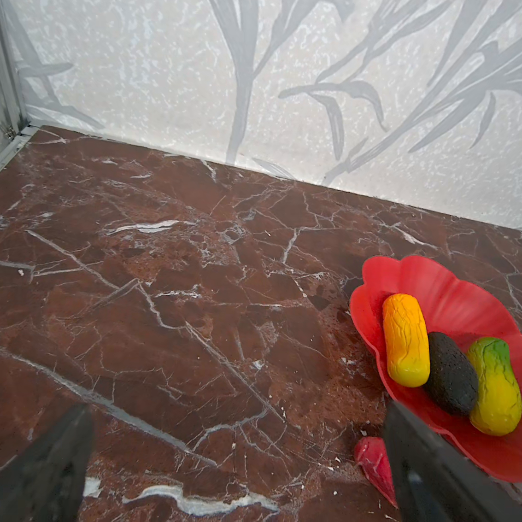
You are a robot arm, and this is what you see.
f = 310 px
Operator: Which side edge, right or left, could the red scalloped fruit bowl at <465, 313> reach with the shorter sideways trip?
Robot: right
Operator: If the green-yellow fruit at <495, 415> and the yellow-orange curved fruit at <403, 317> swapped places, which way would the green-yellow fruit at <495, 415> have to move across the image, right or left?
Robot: left
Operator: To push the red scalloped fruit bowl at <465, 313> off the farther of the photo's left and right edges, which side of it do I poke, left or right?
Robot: right
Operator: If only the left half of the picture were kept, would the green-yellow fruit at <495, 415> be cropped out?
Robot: yes
